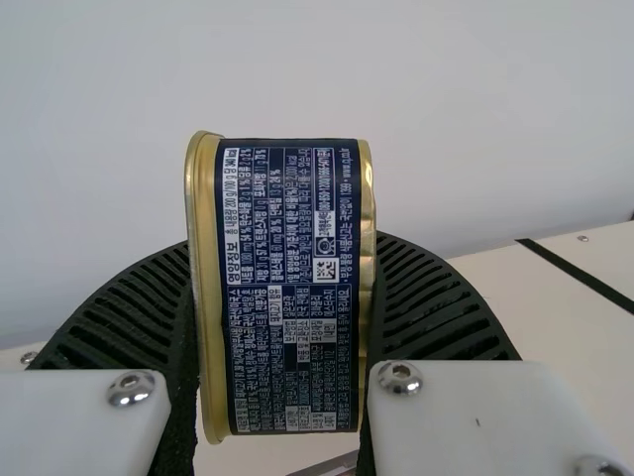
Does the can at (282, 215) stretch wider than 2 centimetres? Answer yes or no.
yes
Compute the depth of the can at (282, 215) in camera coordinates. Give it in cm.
approximately 9.6 centimetres
